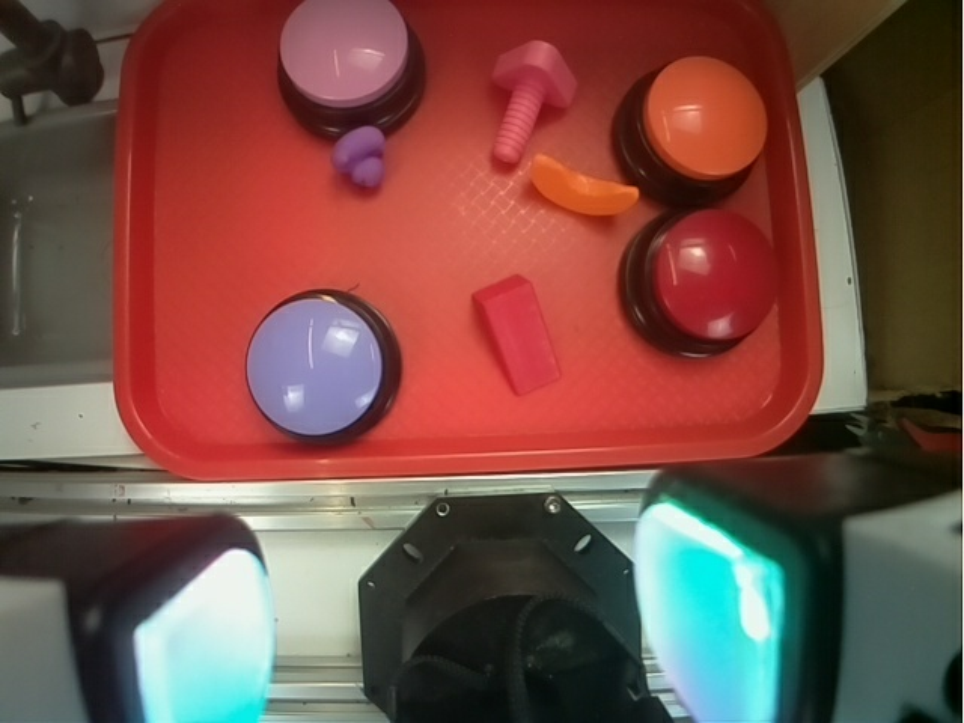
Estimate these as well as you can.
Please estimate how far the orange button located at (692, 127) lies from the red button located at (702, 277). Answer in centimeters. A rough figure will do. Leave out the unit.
8
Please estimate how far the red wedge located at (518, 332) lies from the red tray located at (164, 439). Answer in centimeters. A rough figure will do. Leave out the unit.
21
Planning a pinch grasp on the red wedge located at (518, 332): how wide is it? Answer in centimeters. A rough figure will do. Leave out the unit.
3
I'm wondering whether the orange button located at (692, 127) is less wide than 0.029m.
no
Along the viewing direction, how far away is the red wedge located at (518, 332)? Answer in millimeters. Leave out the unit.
275
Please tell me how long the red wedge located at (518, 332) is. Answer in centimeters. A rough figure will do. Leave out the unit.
7
